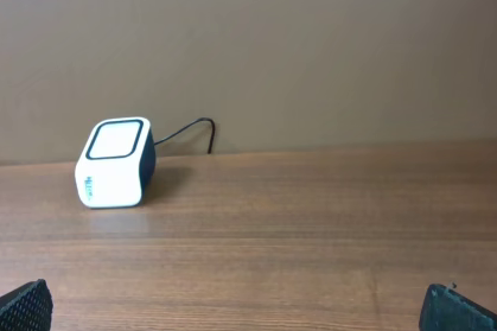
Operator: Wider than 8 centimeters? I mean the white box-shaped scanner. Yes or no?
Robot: yes
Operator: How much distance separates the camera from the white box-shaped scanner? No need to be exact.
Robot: Looks like 50 centimeters.
